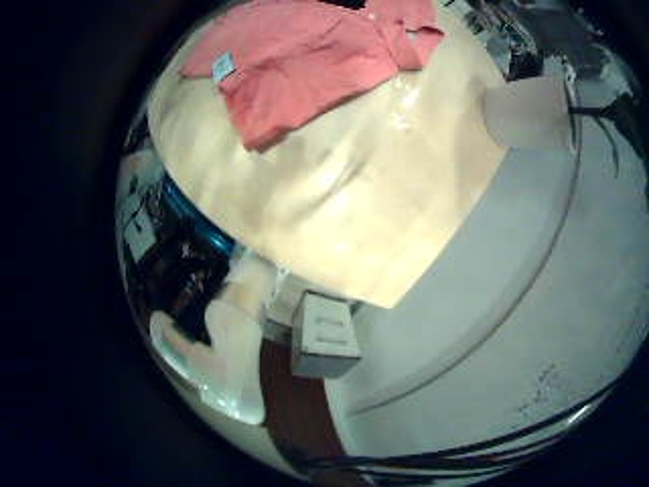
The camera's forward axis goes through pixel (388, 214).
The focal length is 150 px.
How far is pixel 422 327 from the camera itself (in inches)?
27.70

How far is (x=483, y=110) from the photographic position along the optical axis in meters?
0.294

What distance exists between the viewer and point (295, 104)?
0.177 metres

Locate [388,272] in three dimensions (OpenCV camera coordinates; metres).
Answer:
(-0.002, 0.138, 0.344)

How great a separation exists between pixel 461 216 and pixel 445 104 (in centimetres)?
26.6

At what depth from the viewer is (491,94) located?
0.257 m

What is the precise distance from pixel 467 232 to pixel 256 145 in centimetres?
93.9

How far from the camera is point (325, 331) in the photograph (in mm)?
815

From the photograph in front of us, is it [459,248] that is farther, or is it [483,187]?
[459,248]

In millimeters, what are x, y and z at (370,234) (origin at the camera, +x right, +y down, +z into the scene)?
(-38, 39, 296)

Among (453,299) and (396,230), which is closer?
(396,230)

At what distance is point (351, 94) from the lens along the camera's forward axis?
19.5 cm

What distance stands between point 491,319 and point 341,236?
0.720 meters

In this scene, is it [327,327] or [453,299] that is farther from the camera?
[327,327]

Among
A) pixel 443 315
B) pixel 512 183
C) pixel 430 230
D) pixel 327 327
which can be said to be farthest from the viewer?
pixel 327 327

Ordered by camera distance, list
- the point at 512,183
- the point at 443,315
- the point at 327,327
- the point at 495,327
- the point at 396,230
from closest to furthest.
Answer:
1. the point at 396,230
2. the point at 495,327
3. the point at 443,315
4. the point at 512,183
5. the point at 327,327

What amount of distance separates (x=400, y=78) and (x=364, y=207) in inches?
10.00

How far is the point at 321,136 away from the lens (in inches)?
8.40

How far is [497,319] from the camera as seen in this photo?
0.481 meters

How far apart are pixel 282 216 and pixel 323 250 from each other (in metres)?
0.098

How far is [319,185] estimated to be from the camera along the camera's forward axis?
0.236m

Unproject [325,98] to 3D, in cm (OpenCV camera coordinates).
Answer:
(-9.7, -17.7, 18.5)

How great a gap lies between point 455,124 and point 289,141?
0.324 m
